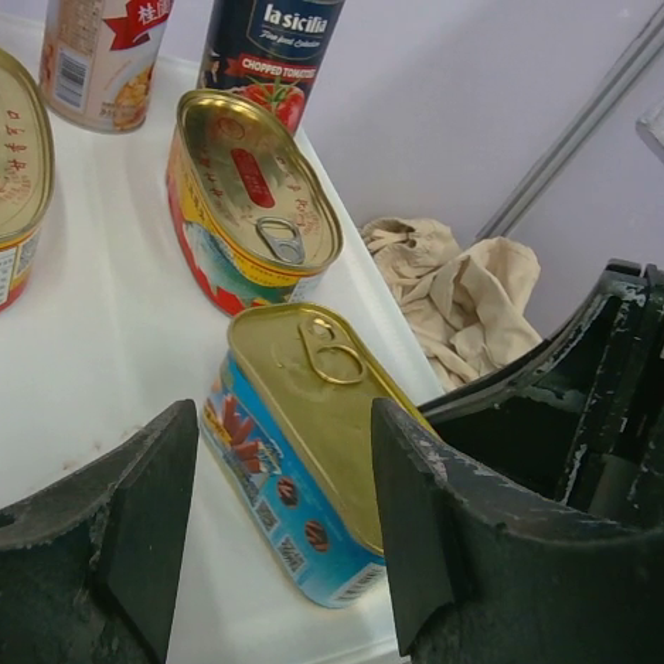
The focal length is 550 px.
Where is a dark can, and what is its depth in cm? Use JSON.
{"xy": [268, 46], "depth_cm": 31.2}
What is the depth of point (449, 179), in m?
0.832
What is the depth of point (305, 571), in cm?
17.7
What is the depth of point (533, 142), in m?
0.840
